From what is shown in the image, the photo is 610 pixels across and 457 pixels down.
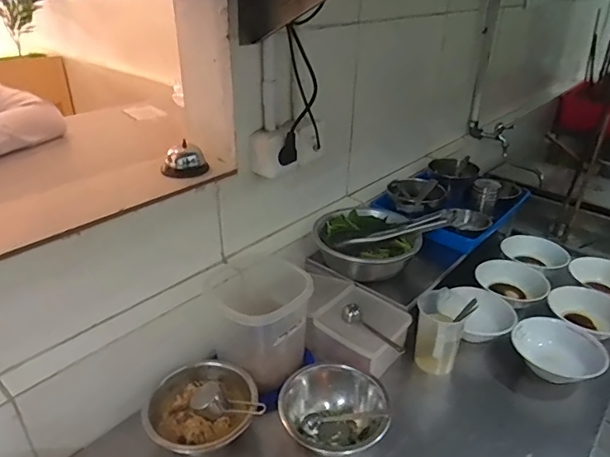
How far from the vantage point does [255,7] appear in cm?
72.8

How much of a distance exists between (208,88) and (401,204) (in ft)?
1.66

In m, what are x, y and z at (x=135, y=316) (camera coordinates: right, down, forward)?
(-0.274, 0.142, 0.761)

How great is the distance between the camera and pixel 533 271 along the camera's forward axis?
3.379 feet

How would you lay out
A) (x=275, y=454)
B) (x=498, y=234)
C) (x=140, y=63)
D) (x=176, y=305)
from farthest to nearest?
(x=140, y=63) > (x=498, y=234) > (x=176, y=305) > (x=275, y=454)

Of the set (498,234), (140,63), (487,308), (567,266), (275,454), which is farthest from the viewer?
(140,63)

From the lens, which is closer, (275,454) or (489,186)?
(275,454)

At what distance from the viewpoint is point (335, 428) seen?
75.1 cm

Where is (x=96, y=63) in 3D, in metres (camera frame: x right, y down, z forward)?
(-1.008, -0.800, 2.271)

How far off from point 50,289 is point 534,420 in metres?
0.79

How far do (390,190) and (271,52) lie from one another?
18.46 inches

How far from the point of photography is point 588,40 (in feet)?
7.21

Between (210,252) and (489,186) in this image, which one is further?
(489,186)

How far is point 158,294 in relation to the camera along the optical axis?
782 millimetres

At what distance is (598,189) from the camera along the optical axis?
1.44 metres

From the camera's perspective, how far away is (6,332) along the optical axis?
63.2 centimetres

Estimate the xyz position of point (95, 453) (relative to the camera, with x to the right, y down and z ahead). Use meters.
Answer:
(-0.324, 0.347, 0.726)

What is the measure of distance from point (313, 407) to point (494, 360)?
355 millimetres

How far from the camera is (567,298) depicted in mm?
942

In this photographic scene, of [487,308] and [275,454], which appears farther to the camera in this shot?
[487,308]

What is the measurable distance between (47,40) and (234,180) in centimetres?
199.2

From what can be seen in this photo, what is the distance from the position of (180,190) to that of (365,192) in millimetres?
520

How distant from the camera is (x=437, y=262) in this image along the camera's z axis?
106.7 centimetres
